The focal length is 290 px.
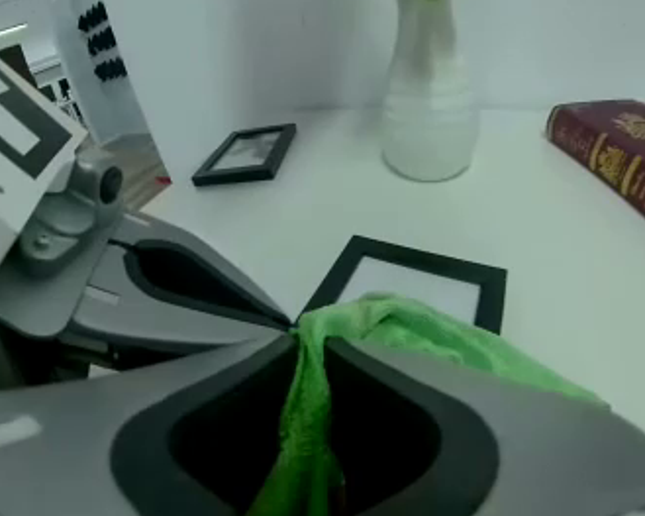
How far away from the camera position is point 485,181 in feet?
0.875

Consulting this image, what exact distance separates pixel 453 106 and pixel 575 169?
0.165 metres

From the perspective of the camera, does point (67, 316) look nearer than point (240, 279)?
Yes

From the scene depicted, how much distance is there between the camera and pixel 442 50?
0.641ft

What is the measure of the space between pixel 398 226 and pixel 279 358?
176mm

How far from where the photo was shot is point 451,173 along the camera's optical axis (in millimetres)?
271

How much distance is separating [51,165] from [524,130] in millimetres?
466

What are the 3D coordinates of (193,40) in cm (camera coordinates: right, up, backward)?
(-27.3, 44.2, -47.5)

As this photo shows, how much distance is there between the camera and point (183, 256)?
0.150 meters

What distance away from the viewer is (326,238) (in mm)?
251

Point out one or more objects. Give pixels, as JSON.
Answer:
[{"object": "cloth", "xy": [449, 344]}]

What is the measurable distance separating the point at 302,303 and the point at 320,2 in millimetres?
463

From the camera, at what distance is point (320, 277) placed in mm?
220

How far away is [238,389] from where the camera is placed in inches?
3.09

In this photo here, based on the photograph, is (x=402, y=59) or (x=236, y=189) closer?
(x=402, y=59)

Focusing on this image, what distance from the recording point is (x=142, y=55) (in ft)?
1.766

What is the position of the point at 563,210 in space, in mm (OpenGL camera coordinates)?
(211, 32, -218)

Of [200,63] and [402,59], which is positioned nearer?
[402,59]
